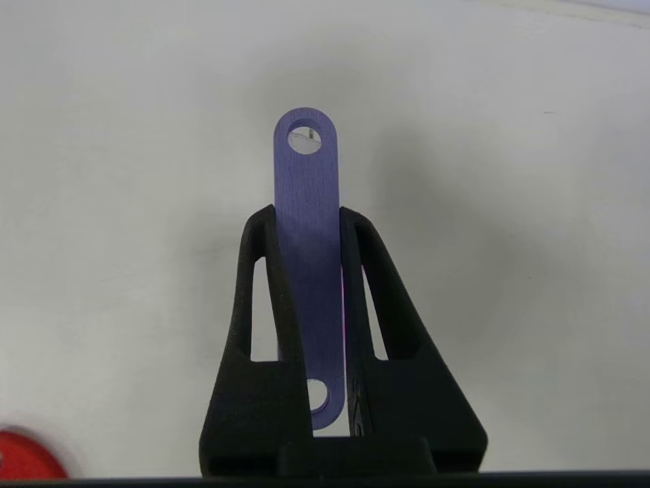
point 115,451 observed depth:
16.5 centimetres
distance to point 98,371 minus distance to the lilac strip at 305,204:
4.8 centimetres
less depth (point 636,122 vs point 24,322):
point 24,322
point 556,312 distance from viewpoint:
18.6 centimetres
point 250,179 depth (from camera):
17.8 centimetres
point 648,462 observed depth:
18.3 centimetres
